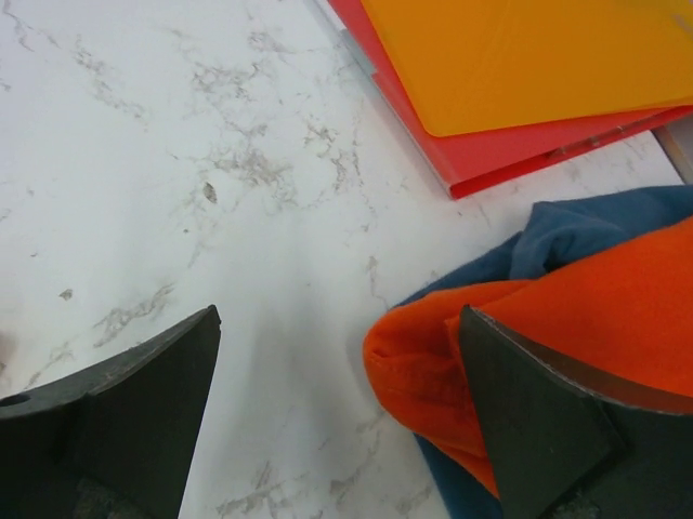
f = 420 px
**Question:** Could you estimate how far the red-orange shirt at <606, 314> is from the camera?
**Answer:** About 5.6 inches.

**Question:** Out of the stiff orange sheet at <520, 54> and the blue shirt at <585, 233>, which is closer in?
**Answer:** The blue shirt.

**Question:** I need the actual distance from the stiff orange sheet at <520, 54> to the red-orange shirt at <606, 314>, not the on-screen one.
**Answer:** About 7.6 inches.

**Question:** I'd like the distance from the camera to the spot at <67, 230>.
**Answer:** About 8.0 inches.

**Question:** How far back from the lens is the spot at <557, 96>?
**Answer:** About 9.8 inches.

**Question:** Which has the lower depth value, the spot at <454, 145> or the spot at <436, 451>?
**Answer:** The spot at <436, 451>.

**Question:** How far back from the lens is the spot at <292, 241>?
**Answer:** About 8.3 inches.

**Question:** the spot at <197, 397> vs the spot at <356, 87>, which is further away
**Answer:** The spot at <356, 87>.

